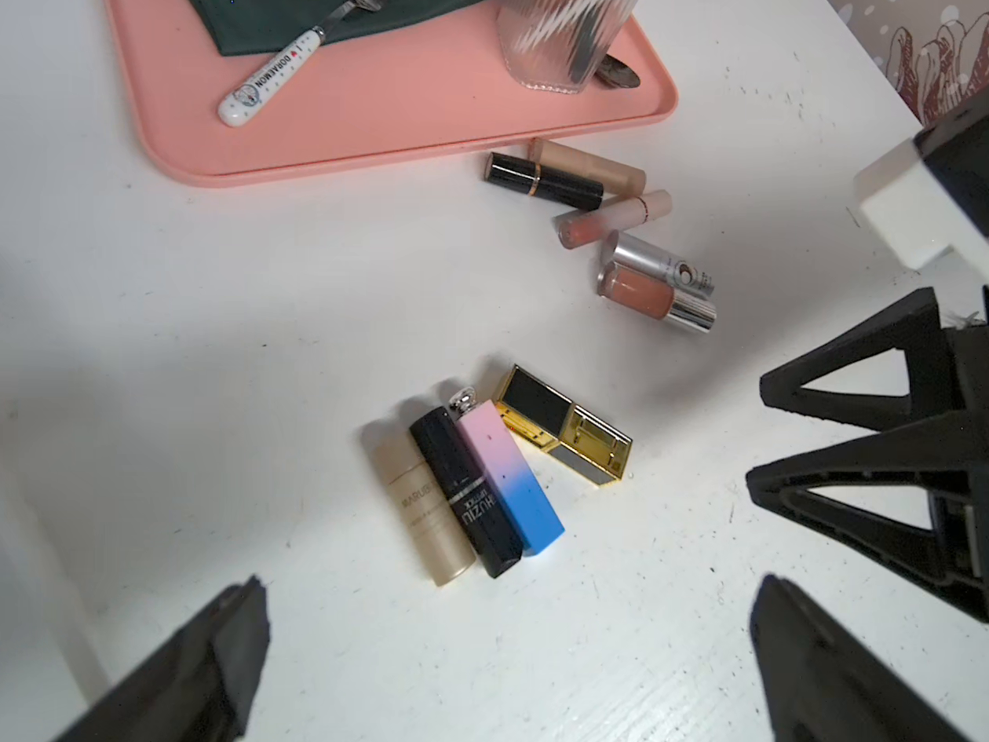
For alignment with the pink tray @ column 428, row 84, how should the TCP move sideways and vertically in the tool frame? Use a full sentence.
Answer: Pointing the fingers straight at the pink tray calls for a shift of 5.6cm to the left and 5.0cm up.
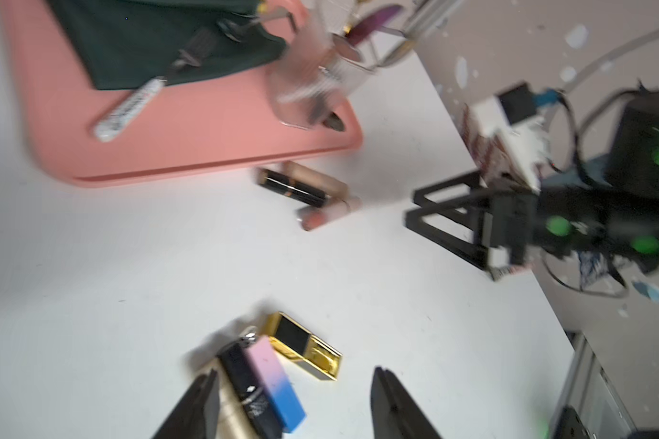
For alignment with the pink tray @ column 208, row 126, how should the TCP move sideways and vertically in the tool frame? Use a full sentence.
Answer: Pointing the fingers straight at the pink tray calls for a shift of 9.1cm to the left and 0.3cm up.
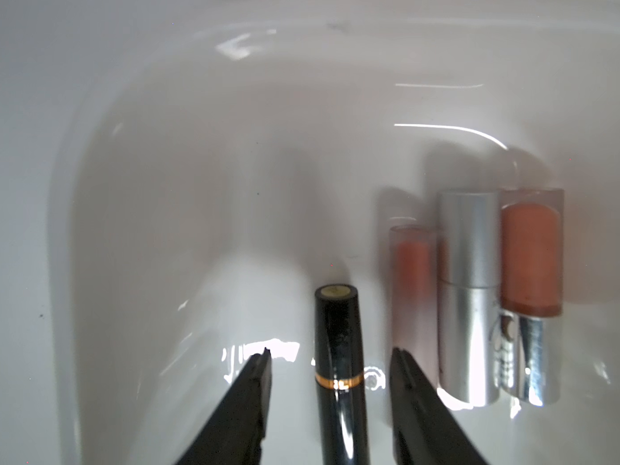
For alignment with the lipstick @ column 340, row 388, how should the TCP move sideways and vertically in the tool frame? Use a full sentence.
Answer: Pointing the fingers straight at the lipstick @ column 340, row 388 calls for a shift of 0.4cm to the right and 2.5cm down.
